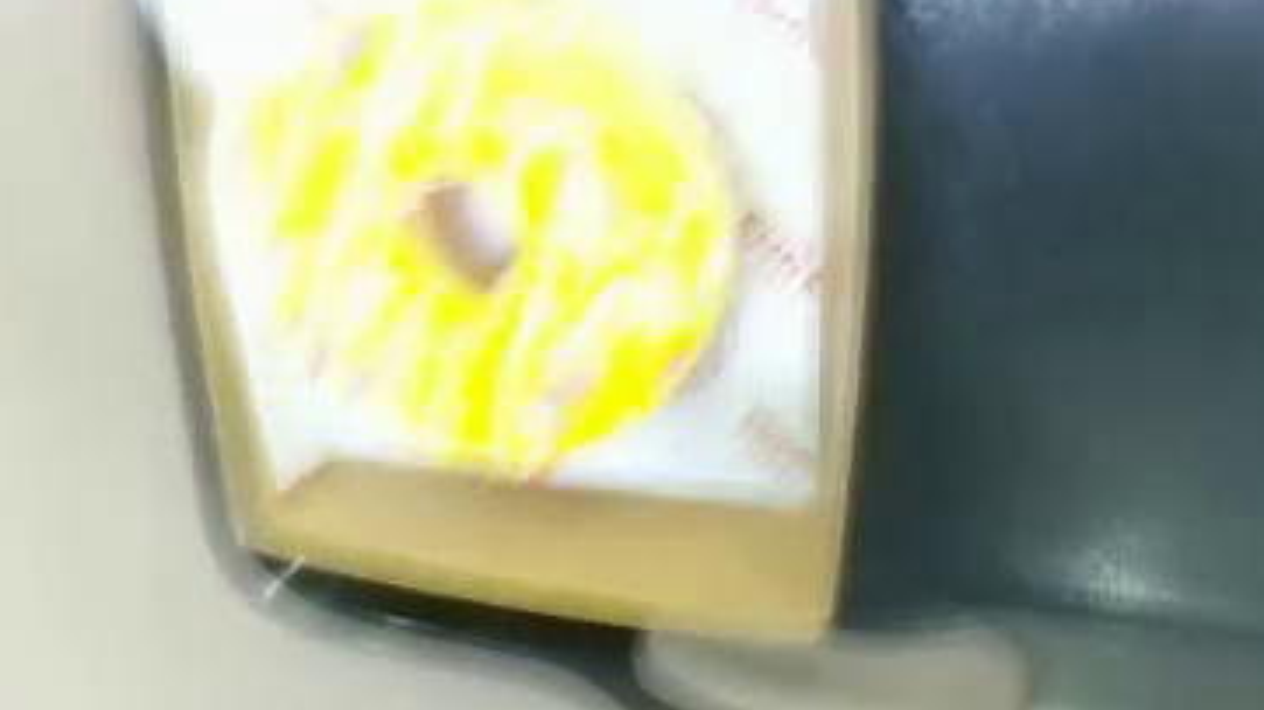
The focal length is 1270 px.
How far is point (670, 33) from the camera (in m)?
0.213
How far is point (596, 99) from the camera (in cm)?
21.5
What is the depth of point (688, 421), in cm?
24.7
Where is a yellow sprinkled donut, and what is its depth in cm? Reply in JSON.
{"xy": [495, 197], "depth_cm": 22.6}
